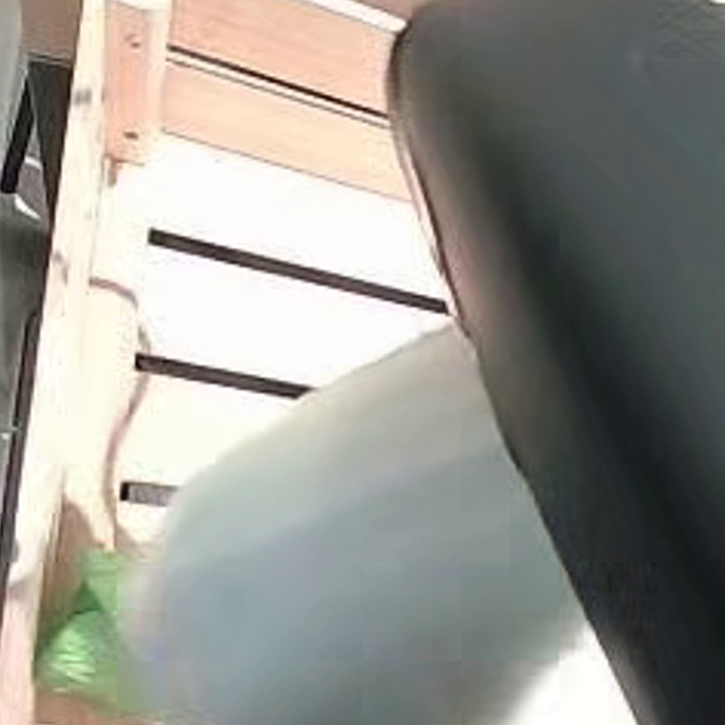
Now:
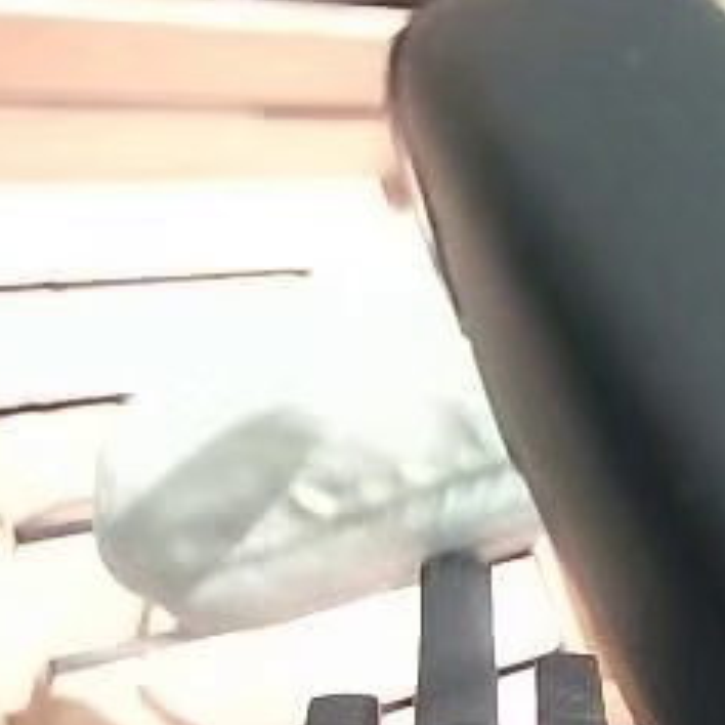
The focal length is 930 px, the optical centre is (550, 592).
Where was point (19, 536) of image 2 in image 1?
[121, 497]
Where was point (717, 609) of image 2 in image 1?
on the gripper
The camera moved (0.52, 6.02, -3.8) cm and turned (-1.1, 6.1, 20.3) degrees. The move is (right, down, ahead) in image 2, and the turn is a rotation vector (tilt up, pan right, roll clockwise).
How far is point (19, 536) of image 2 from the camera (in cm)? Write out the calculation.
Match in image 1: (121, 497)
Lens distortion: small
Without the rotation = (121, 497) rotated by (1.1, -6.1, -20.3) degrees = (-14, 655)
Shift in y = 655 - 536 = 119 px
Pixels from centre = 655 - 592 = 63 px
Depth = (focal length · move down - pixels from centre · move ahead) / shift = (930 · 6.02 - 63 · (-3.8)) / 119 = (5598.6 - (-239.4)) / 119 = 5838 / 119 = 49.1 cm
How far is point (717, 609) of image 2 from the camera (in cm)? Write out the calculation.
Match in image 1: it moves with the camera, so can't triangulate
Estimated depth ≈ 5.9 cm
